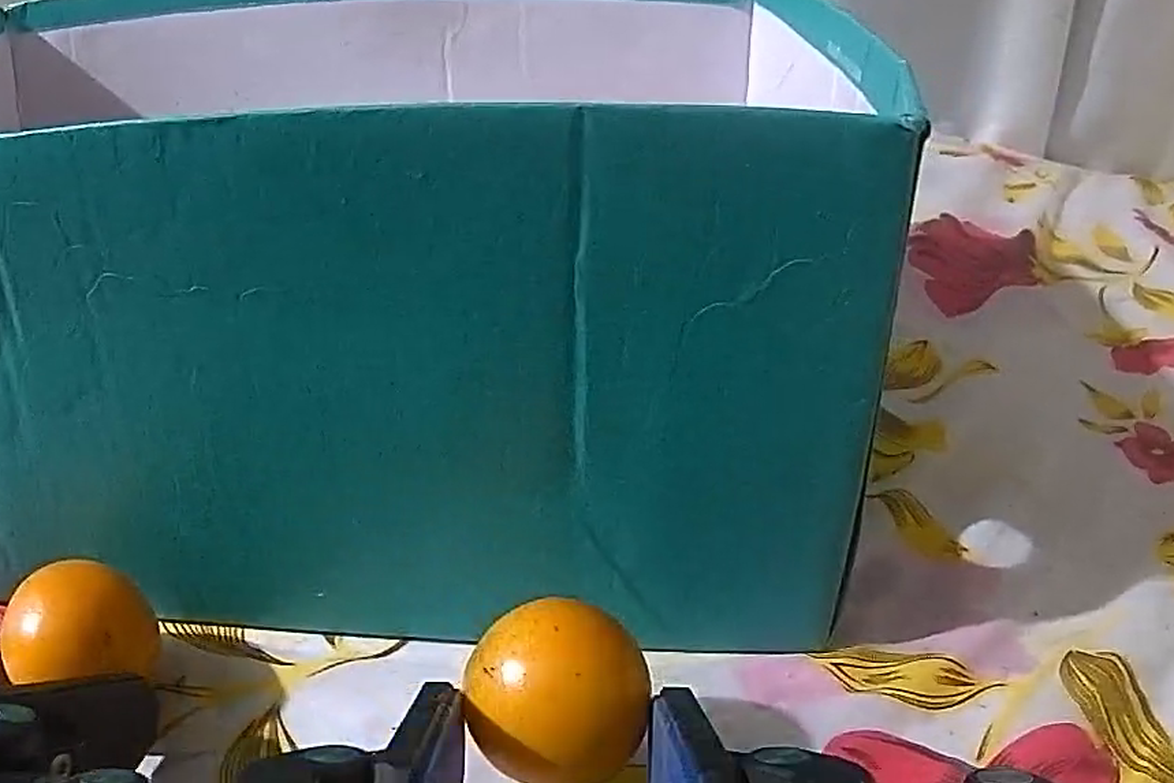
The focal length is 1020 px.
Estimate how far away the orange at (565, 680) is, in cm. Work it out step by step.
Actual span ≈ 2.7 cm
Edges: (510, 776), (605, 613)
Span in the image = √((605 − 510)² + (776 − 613)²) = 189 px
Distance = focal length × actual span / span in the image = 1020 × 2.7 / 189 = 14.6 cm
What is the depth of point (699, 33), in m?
0.324
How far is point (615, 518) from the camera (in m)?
0.186
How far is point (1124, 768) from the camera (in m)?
0.175
